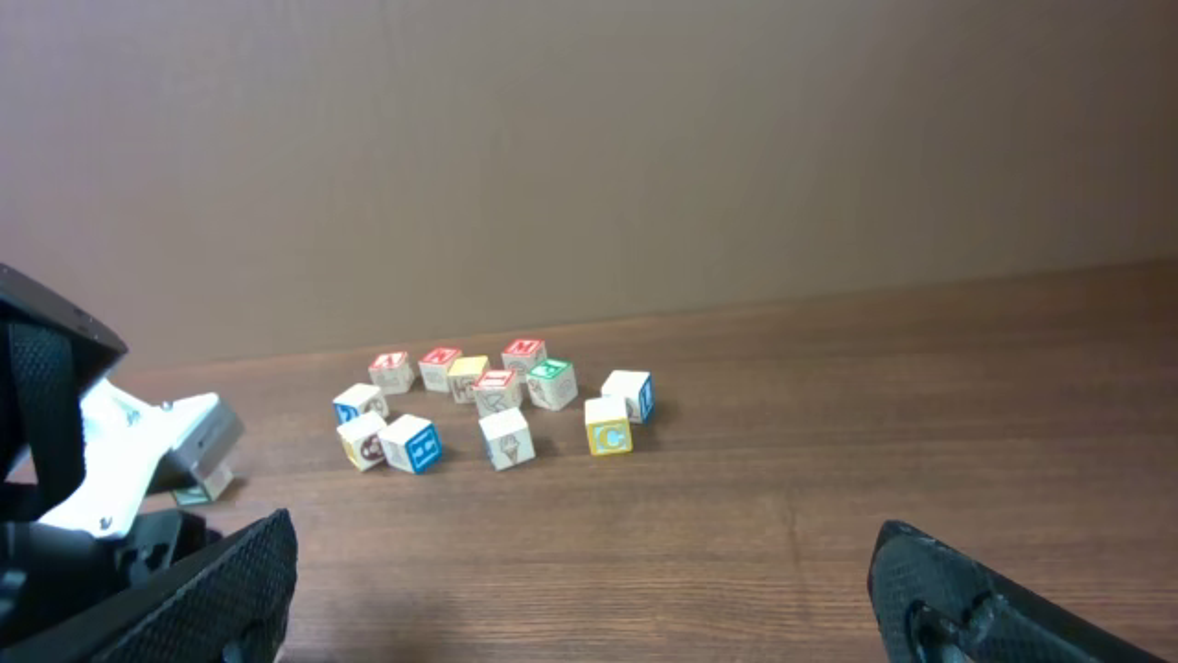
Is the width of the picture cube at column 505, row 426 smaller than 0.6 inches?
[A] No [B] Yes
A

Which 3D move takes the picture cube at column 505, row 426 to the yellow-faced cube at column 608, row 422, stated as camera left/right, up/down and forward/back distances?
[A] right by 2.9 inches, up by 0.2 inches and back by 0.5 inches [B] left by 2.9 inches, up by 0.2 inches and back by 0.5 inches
A

